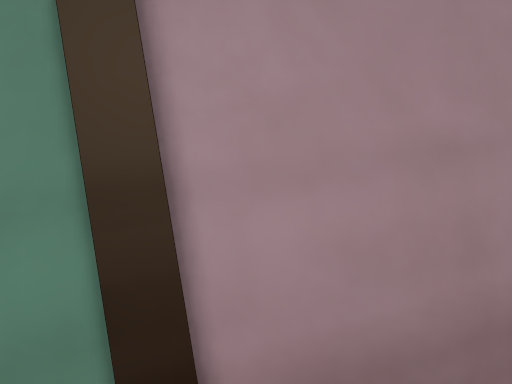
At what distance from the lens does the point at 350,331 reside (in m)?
0.661

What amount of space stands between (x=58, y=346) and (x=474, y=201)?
0.861m

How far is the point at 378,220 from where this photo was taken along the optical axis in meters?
0.696

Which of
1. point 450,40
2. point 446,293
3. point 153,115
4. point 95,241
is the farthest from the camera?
point 450,40

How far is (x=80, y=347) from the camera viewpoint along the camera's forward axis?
21.60 inches

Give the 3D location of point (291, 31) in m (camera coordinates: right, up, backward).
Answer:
(0.072, 0.324, -0.684)

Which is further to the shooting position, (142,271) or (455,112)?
(455,112)

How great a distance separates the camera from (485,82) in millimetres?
791

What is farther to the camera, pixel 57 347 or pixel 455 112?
pixel 455 112

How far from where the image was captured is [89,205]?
523 mm

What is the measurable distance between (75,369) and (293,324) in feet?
1.224

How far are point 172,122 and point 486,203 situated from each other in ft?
2.308

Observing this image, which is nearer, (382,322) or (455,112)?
(382,322)

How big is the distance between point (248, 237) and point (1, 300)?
40.4 centimetres

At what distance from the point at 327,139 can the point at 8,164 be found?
22.16 inches

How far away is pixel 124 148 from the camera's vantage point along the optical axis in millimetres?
542

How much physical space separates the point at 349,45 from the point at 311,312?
549mm

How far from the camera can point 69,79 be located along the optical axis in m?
0.531

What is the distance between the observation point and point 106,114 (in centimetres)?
54.0

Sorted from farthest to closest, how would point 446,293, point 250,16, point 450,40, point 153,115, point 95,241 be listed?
point 450,40
point 446,293
point 250,16
point 153,115
point 95,241

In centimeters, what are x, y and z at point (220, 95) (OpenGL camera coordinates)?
(-6.7, 18.2, -63.8)

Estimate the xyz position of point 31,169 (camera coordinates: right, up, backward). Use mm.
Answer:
(-366, 37, -553)

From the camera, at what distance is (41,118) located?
1.845 feet
